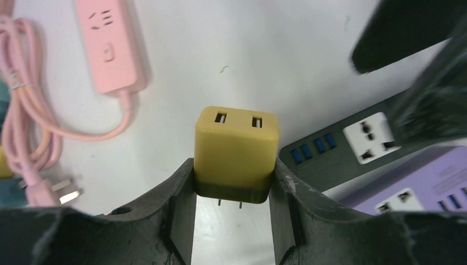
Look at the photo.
For my lab report, what is the width of the yellow plug at pixel x=235, y=132? A rough figure will do. Use a full sentence.
To fit around the yellow plug at pixel x=235, y=132, the fingers should spread 38 millimetres.

How far back from the lens is the yellow plug at pixel x=235, y=132? A rough figure will do. Use a full sentence.
From where the picture was taken, the yellow plug at pixel x=235, y=132 is about 107 millimetres away.

I'd like the distance from the camera to the small purple power strip at pixel x=423, y=186. A rough figure will do. Use a full sentence.
From where the picture was taken, the small purple power strip at pixel x=423, y=186 is about 196 millimetres away.

